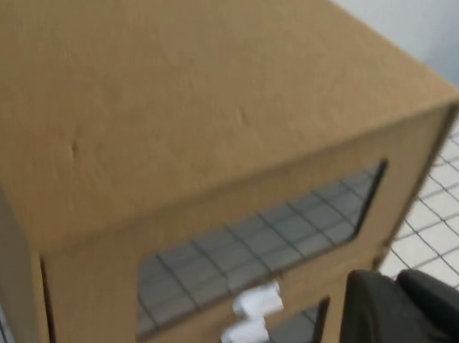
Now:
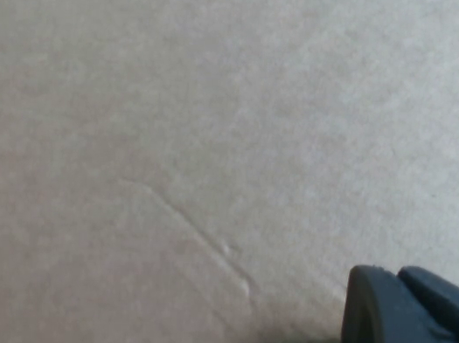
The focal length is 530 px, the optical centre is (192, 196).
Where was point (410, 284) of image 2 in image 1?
on the gripper
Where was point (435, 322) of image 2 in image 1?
on the gripper
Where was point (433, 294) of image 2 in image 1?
on the gripper
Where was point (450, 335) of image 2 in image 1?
on the gripper
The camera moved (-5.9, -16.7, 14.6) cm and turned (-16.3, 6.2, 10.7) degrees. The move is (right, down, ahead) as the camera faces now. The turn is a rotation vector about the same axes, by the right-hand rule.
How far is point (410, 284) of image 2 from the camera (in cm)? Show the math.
In image 1: it moves with the camera, so can't triangulate
Estimated depth ≈ 10.5 cm
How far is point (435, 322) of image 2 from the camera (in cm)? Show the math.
In image 1: it moves with the camera, so can't triangulate
Estimated depth ≈ 9.3 cm
